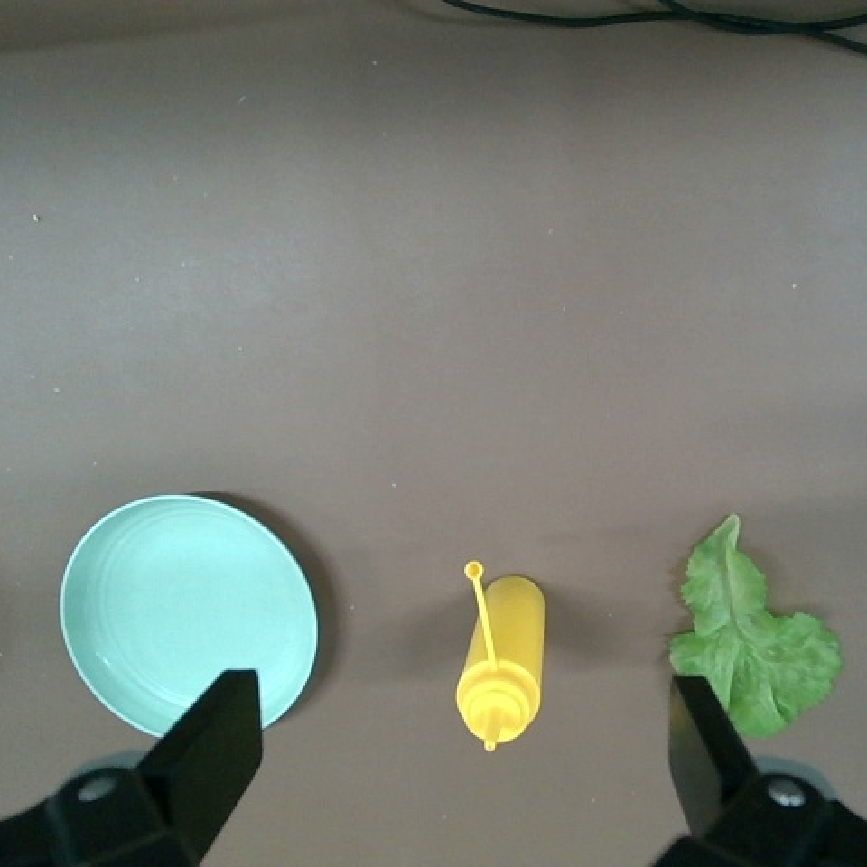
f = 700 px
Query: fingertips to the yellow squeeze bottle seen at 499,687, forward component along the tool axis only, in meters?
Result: 0.208 meters.
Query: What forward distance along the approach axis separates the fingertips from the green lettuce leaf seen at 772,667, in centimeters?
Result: 33.4 centimeters.
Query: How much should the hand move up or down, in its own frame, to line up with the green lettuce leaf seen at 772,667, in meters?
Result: 0.151 meters down.
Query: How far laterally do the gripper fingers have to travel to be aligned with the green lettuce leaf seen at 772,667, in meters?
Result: 0.202 meters right.
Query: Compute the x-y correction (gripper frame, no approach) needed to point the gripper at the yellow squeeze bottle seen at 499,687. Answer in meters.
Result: 0.003 meters right, 0.103 meters down.
